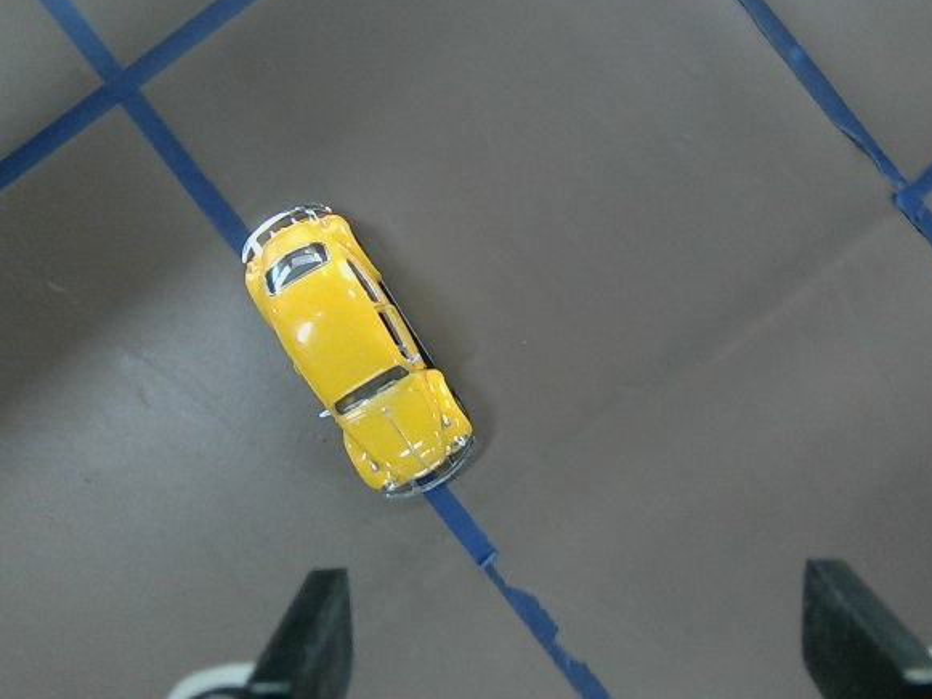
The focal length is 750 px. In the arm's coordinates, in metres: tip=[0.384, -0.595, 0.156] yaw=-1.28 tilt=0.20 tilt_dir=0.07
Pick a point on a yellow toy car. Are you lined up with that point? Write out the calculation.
Yellow toy car: at (315, 286)
Spot straight below the gripper: (530, 481)
Offset right in the picture ~ -0.082 m
Offset up in the picture ~ 0.080 m
Picture right, in the arm's axes = (cos(yaw), sin(yaw)) = (cos(-1.28), sin(-1.28)) = (0.287, -0.958)
Picture up, in the arm's axes = (-sin(yaw), cos(yaw)) = (0.958, 0.287)
Move = offset right * picture right + offset up * picture up = -0.082 * (0.287, -0.958) + 0.080 * (0.958, 0.287) = (0.053, 0.102) m
Target = tip + move = (0.384, -0.595) + (0.053, 0.102) = (0.437, -0.493) m
Length of the move = sqrt(0.053**2 + 0.102**2) = 0.115 m
Lined up (within 0.02 m)? 0.115 >= 0.02, so no
